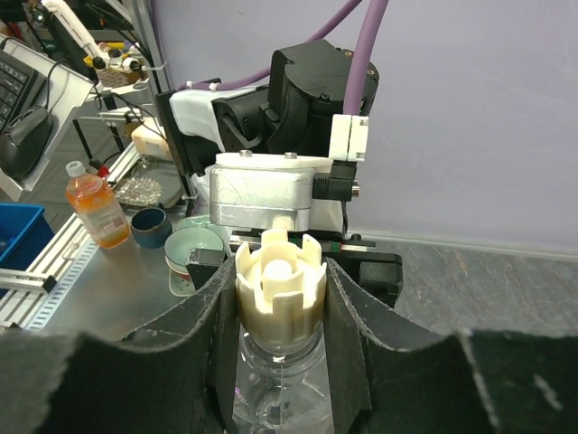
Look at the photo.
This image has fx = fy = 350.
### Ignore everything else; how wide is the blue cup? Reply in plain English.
I'd estimate 8.7 cm.

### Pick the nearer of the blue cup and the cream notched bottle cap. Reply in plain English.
the cream notched bottle cap

